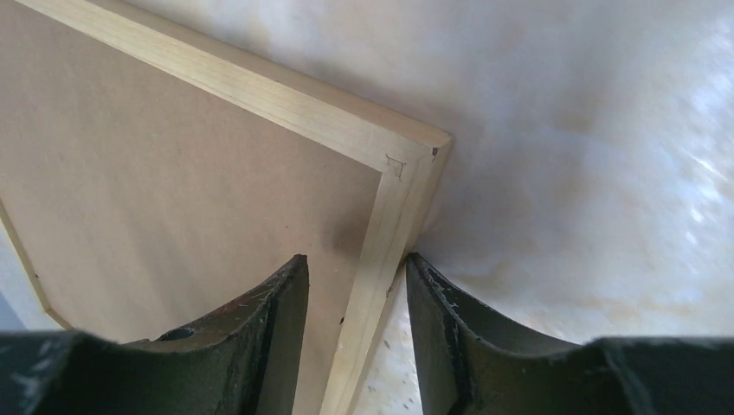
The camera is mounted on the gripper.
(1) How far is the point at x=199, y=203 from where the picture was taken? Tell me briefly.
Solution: It's about 0.204 m away.
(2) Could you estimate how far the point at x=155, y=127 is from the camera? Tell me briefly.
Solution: Depth: 0.193 m.
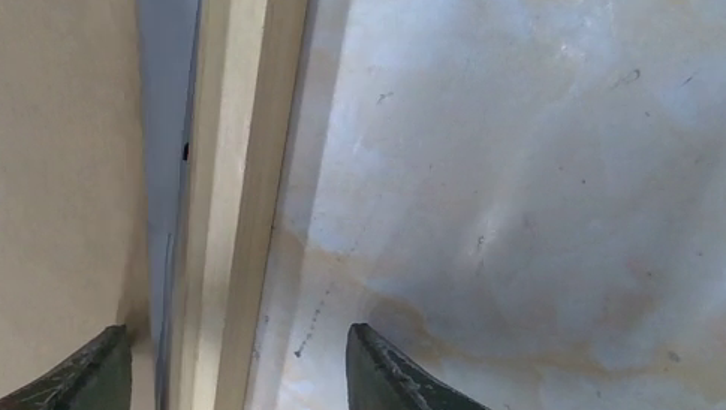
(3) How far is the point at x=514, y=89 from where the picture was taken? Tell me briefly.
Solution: It's about 0.122 m away.
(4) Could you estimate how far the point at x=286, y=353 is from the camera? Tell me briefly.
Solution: Depth: 0.161 m.
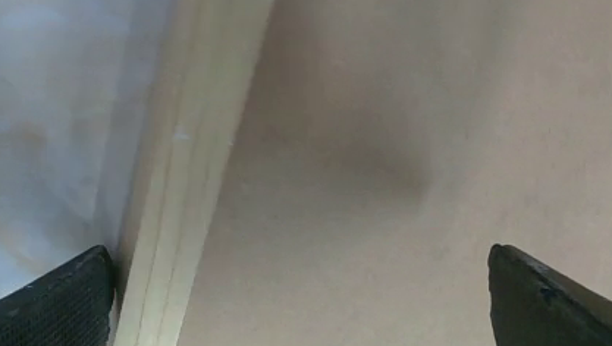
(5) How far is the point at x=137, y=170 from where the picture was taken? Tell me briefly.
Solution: It's about 0.140 m away.
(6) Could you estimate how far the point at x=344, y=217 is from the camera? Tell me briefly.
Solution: Depth: 0.162 m.
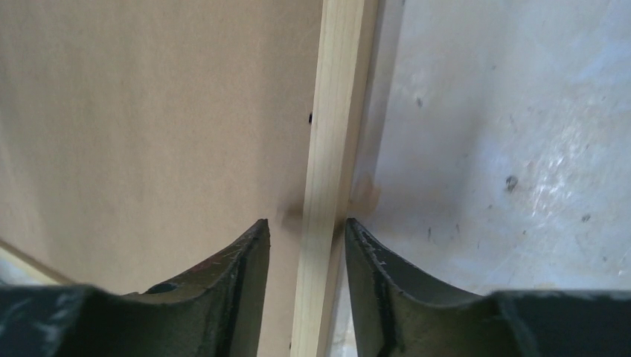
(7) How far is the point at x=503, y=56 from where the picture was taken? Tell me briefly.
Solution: It's about 0.105 m away.
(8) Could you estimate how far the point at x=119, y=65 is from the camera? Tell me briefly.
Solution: Depth: 0.187 m.
